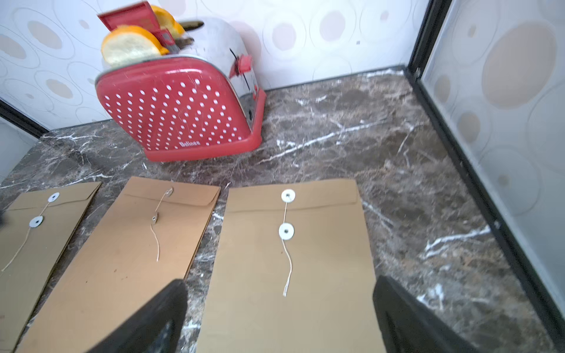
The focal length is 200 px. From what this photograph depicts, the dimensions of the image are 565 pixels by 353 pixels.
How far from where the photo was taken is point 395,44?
0.475 metres

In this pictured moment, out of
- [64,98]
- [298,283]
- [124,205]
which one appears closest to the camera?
[298,283]

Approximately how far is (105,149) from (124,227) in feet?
0.917

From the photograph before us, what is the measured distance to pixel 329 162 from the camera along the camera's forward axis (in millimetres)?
377

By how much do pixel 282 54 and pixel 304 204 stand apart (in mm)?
371

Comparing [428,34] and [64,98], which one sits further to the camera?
[64,98]

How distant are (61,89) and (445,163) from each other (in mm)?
981

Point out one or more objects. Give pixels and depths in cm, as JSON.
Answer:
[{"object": "red toaster", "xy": [180, 112], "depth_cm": 34.3}]

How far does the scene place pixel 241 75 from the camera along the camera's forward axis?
36.8 cm

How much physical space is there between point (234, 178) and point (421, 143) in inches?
14.13

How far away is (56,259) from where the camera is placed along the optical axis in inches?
14.93

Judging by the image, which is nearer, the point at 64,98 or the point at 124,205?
the point at 124,205

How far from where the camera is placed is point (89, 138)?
58.6 cm

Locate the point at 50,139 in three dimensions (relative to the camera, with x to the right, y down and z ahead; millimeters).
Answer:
(-738, -106, 629)

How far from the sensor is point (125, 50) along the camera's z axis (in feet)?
0.981

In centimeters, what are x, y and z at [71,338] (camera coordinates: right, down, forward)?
(-32.2, 23.2, 30.2)

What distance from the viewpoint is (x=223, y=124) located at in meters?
0.363

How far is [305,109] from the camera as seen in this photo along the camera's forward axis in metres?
0.466
